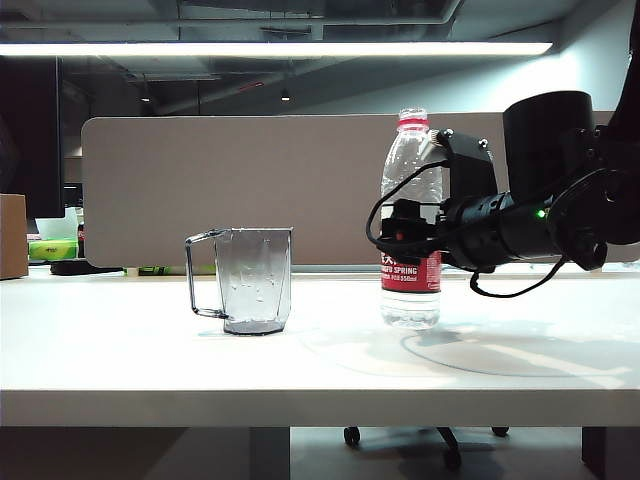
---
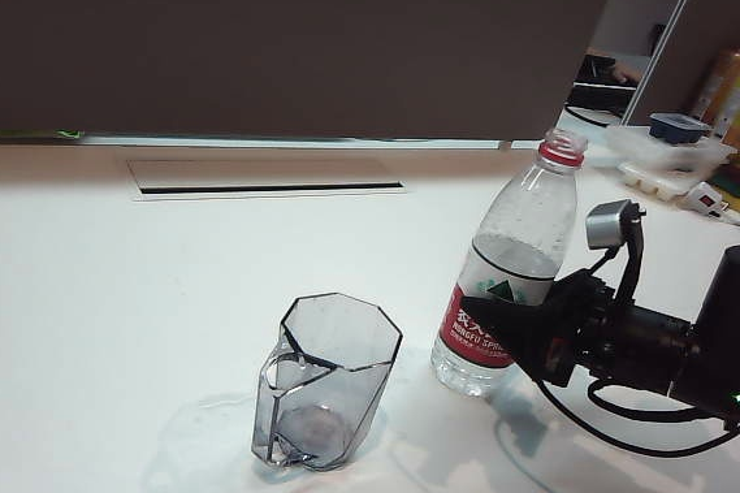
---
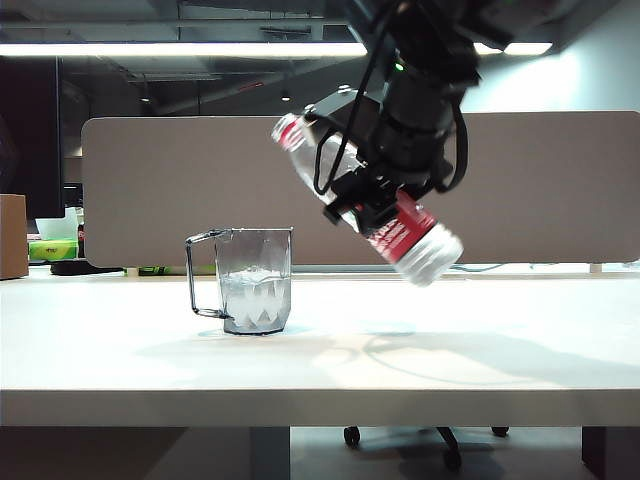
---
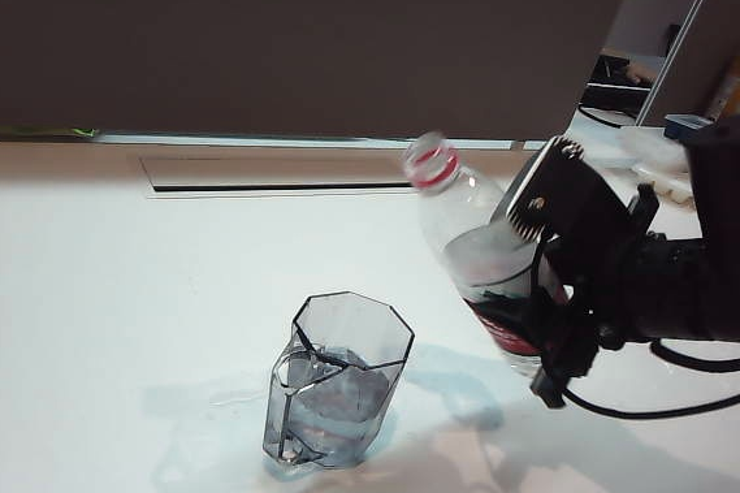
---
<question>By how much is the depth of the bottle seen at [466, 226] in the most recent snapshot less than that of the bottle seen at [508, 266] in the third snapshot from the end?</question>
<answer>7.1 centimetres</answer>
